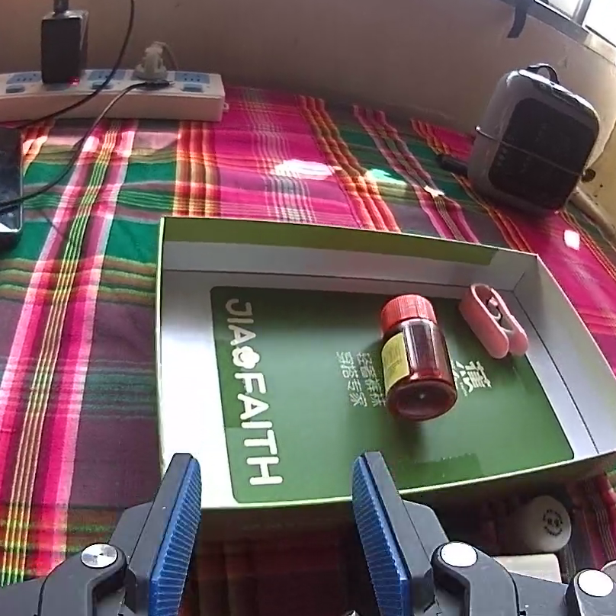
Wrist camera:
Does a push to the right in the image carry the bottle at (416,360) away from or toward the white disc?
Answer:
toward
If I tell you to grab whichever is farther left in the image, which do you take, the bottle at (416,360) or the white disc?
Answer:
the bottle
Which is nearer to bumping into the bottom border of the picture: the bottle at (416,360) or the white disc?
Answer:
the white disc
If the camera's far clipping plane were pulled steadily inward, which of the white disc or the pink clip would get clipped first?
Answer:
the pink clip
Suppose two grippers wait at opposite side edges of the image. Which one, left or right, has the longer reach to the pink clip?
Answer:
left
